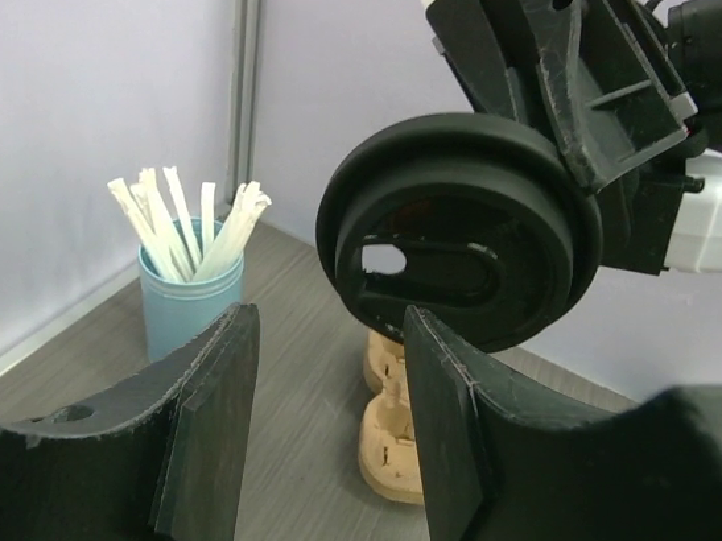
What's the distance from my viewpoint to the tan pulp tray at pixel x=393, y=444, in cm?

The camera is 55.2 cm from the tan pulp tray at pixel x=393, y=444.

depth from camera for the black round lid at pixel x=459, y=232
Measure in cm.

Approximately 15.5 cm.

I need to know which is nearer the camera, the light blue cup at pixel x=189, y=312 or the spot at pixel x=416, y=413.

The spot at pixel x=416, y=413 sits closer.

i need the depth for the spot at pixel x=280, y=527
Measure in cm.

Depth: 48.8 cm.

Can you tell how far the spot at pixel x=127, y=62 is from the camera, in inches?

About 22.1 in from the camera.

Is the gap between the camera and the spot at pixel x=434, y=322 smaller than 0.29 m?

Yep.

